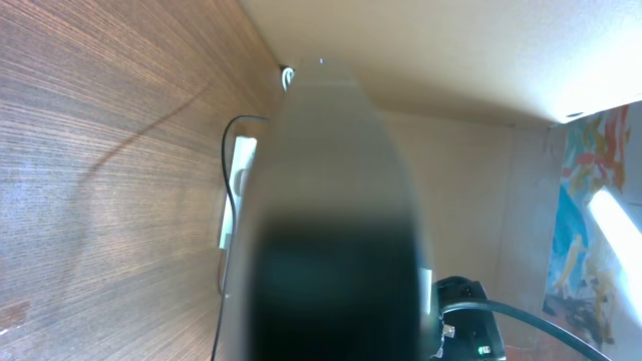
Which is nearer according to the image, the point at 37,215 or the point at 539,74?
the point at 37,215

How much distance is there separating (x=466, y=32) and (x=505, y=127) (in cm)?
51.8

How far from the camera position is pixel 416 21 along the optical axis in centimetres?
49.1

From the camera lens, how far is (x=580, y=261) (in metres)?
2.329

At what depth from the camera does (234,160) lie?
567mm

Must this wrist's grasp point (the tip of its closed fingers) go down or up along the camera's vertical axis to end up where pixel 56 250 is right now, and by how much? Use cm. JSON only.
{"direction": "down", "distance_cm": 2.0}

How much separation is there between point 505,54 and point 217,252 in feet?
1.965

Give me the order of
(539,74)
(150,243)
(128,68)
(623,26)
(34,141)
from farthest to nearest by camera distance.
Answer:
(539,74)
(623,26)
(150,243)
(128,68)
(34,141)

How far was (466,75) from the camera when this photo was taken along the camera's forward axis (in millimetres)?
655

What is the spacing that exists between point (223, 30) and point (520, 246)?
0.928 meters

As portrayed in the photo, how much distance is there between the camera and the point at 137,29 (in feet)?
0.985

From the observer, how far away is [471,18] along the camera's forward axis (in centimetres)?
46.1

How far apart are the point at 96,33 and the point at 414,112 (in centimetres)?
80.5

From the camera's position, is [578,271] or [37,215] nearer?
[37,215]

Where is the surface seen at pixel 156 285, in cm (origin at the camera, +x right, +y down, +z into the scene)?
(-20.3, 12.8, 39.8)

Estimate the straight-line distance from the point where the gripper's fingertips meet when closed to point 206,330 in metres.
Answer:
0.564

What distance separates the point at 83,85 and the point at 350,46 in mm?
460

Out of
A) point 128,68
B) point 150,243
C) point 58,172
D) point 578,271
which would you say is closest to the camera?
point 58,172

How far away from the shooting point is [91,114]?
26.6 centimetres

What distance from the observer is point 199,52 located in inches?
16.05

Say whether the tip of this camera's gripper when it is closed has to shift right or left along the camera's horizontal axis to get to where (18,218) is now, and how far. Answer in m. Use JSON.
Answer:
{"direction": "left", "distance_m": 0.208}

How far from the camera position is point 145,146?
13.34 inches

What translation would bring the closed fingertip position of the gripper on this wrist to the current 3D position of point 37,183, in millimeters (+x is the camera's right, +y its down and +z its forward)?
(-203, -33, 136)

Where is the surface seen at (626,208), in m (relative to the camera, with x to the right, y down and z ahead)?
(2.166, 0.188, 2.288)

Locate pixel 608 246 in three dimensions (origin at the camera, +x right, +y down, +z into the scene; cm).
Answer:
(205.2, 46.3, 230.3)

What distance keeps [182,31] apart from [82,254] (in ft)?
0.833

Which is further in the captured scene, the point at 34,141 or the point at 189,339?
the point at 189,339
